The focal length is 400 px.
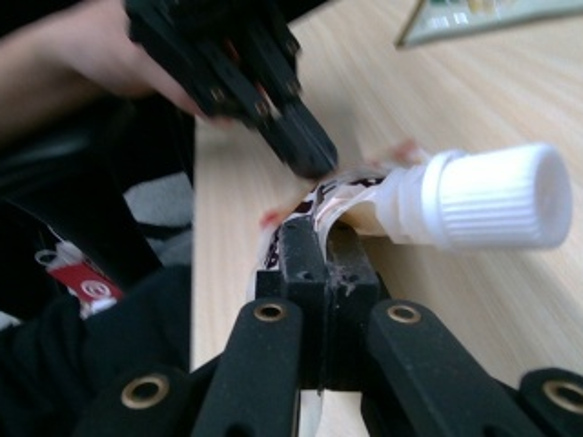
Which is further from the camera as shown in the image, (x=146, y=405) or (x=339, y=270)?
(x=339, y=270)

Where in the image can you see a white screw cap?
[494,197]

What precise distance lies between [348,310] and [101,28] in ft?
0.732

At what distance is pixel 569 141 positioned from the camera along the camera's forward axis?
0.595 feet

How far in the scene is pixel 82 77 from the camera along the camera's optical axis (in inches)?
9.93

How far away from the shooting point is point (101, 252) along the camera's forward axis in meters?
0.390

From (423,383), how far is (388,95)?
9.29 inches

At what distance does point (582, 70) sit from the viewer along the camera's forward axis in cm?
20.6

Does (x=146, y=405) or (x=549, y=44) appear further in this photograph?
(x=549, y=44)

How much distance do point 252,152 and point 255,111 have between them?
0.090m

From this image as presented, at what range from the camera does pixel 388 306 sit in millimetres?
73

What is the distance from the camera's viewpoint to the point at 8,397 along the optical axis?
0.232 m

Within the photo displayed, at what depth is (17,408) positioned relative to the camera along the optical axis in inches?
8.97

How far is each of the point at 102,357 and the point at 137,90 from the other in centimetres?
18.4

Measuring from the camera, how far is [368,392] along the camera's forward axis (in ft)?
0.241

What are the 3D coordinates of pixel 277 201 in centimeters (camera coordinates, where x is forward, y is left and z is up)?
(23.9, 0.8, 1.0)

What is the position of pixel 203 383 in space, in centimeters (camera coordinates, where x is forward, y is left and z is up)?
(6.1, 1.4, -2.6)

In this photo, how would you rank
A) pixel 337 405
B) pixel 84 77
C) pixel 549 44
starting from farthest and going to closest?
pixel 84 77 → pixel 549 44 → pixel 337 405
